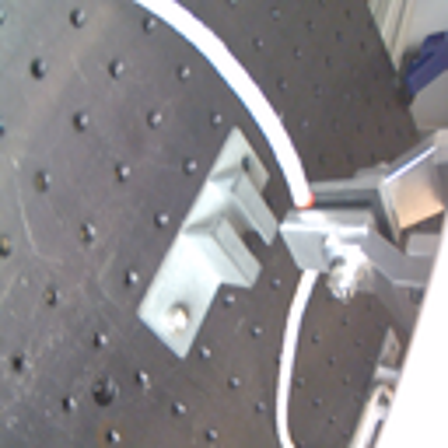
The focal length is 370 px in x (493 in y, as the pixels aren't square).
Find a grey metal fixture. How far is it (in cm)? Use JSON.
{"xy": [208, 246], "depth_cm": 16.0}
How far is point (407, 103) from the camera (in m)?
0.316
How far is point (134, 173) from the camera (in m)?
0.157
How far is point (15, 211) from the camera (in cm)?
12.7
